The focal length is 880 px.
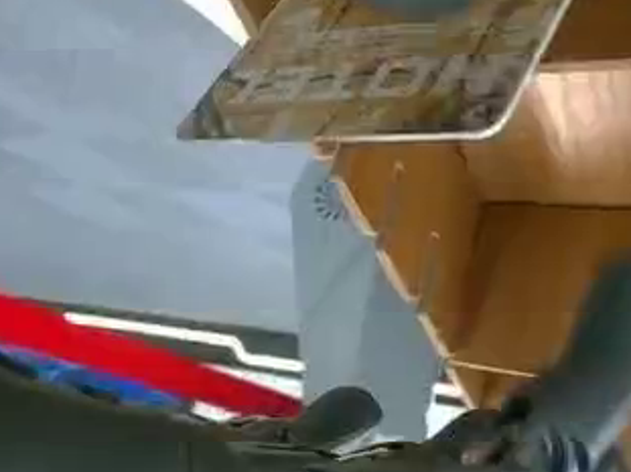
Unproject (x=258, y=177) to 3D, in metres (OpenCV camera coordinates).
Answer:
(-0.177, -0.197, 3.036)

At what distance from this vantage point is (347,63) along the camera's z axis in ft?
0.415

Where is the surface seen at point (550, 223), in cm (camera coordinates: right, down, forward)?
(6.9, -0.4, 25.0)

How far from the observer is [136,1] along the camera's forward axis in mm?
2049

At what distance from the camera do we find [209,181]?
3.200 metres

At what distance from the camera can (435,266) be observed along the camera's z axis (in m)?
0.243

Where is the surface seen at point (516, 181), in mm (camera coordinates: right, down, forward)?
(59, -16, 252)

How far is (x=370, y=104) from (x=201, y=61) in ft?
7.269

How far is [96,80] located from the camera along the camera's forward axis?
100.59 inches

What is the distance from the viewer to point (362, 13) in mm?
135

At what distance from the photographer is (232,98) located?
134mm

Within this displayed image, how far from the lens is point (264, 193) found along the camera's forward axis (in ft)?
10.443

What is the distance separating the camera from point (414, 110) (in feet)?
0.365
